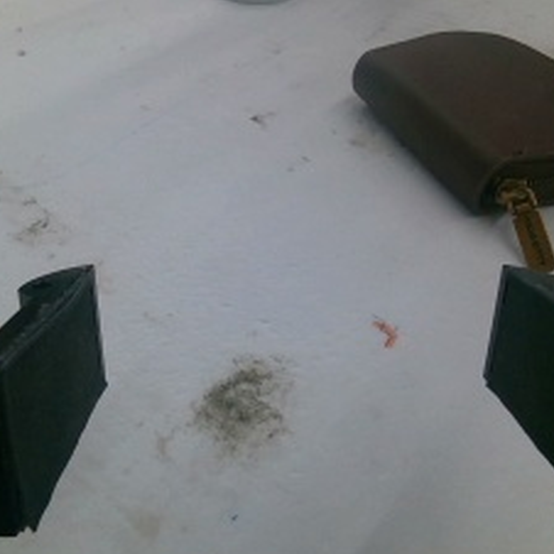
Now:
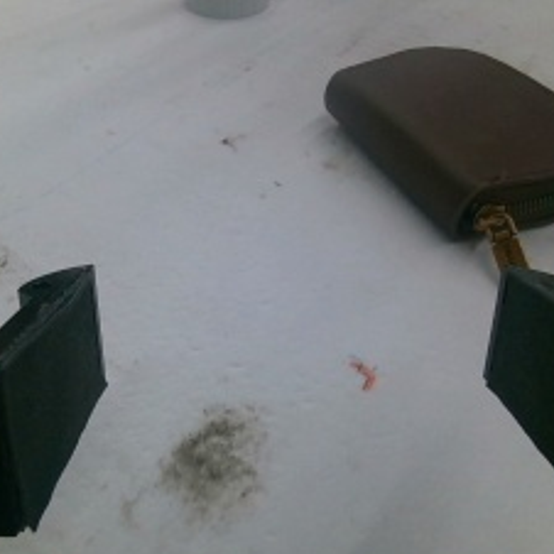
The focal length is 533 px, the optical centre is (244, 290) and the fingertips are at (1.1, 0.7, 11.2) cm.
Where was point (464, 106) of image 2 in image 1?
[489, 86]
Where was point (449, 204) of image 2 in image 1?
[471, 179]
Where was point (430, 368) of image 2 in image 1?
[450, 330]
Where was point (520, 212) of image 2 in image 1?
[542, 187]
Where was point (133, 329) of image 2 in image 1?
[167, 286]
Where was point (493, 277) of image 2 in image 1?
[513, 250]
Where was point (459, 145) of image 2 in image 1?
[483, 122]
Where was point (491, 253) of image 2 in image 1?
[512, 226]
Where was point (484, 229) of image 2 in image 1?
[505, 202]
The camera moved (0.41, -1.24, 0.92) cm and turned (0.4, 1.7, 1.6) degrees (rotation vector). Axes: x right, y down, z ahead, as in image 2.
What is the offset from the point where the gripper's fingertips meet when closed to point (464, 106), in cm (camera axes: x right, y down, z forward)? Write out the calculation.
Same point in image 1: (489, 86)
Lens distortion: small
Without the rotation = (489, 86) rotated by (-0.4, -1.7, -1.6) degrees = (464, 86)
Parallax in y = 86 − 106 = -20 px
Pixels from centre = 86 − 290 = -204 px
Depth = (focal length × move down − pixels from centre × move ahead) / parallax = (533 × (-1.24) − (-204) × 0.92) / (-20) = (-660.92 − (-187.68)) / (-20) = -473.24 / (-20) = 23.7 cm
Right of the camera = (x − centre x) × depth / focal length = (464 − 244) × 23.7 / 533 = 9.8 cm
Down from the camera = (y − centre y) × depth / focal length = (106 − 290) × 23.7 / 533 = -8.2 cm
Offset = (right, down, depth) − fingertips = (9.8, -8.2, 23.7) − (1.1, 0.7, 11.2) = (8.7, -8.9, 12.5) cm
Between the fingers? no
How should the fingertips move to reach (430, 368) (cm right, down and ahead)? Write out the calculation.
Same point in image 1: (450, 330)
Lens distortion: small
Without the rotation = (450, 330) rotated by (-0.4, -1.7, -1.6) degrees = (433, 328)
Parallax in y = 328 − 368 = -40 px
Pixels from centre = 328 − 290 = 38 px
Depth = (focal length × move down − pixels from centre × move ahead) / parallax = (533 × (-1.24) − 38 × 0.92) / (-40) = (-660.92 − 34.96) / (-40) = -695.88 / (-40) = 17.4 cm
Right of the camera = (x − centre x) × depth / focal length = (430 − 244) × 17.4 / 533 = 6.1 cm
Down from the camera = (y − centre y) × depth / focal length = (368 − 290) × 17.4 / 533 = 2.5 cm
Offset = (right, down, depth) − fingertips = (6.1, 2.5, 17.4) − (1.1, 0.7, 11.2) = (5.0, 1.8, 6.2) cm
Between the fingers? no
